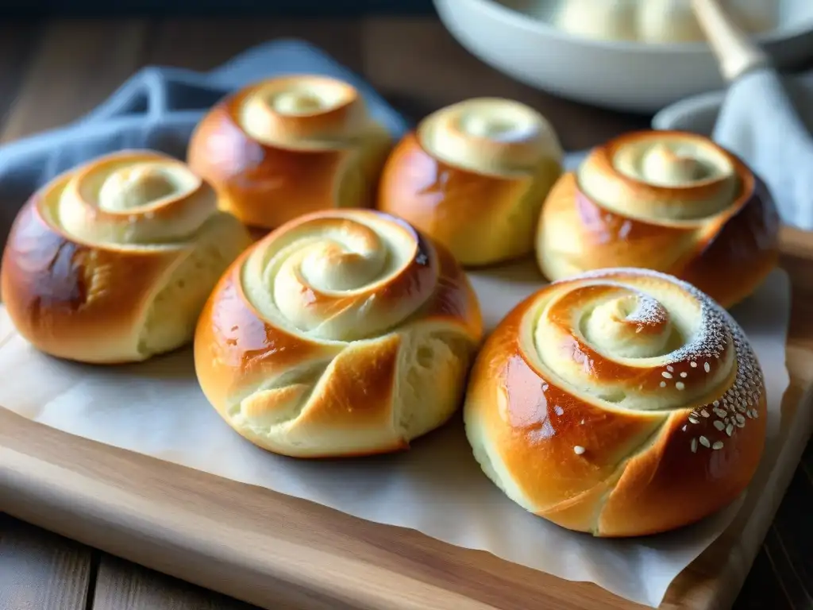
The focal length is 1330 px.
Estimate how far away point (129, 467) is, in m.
0.45
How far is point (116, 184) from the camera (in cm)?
49.6
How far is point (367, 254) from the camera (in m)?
0.46
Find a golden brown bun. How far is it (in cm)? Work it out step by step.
Pixel: (617, 403)
Edges: (468, 396), (766, 413)
Span in the image = √((766 − 468)² + (413 − 396)²) = 298 px
Physical span ≈ 9.5 cm
Depth = focal length × physical span ÷ span in the image = 1330 × 9.5 ÷ 298 = 42.4 cm
